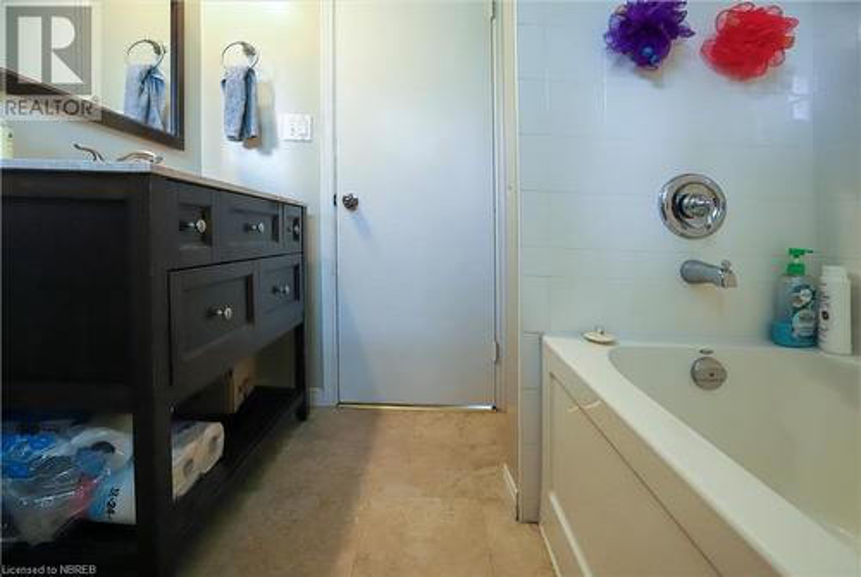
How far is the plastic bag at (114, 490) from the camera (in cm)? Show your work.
Opposite edges: (129, 463), (129, 524)
Actual span: about 12.0 cm
Span in the image = 524 - 463 = 61 px
Focal length: about 420 px
Distance from the camera = focal length * actual span / span in the image = 420 * 12.0 / 61 = 82.6 cm
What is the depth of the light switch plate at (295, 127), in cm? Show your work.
Opposite edges: (278, 127), (312, 127)
Actual span: about 14.6 cm
Span in the image = 312 - 278 = 34 px
Distance from the camera = focal length * actual span / span in the image = 420 * 14.6 / 34 = 180.4 cm
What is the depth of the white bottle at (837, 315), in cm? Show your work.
Opposite edges: (834, 265), (835, 354)
Actual span: about 21.5 cm
Span in the image = sqrt((835 - 834)^2 + (354 - 265)^2) = 89 px
Distance from the camera = focal length * actual span / span in the image = 420 * 21.5 / 89 = 101.5 cm
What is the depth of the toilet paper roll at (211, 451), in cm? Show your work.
Opposite edges: (211, 422), (206, 473)
Actual span: about 13.1 cm
Span in the image = sqrt((211 - 206)^2 + (473 - 422)^2) = 51 px
Distance from the camera = focal length * actual span / span in the image = 420 * 13.1 / 51 = 107.9 cm
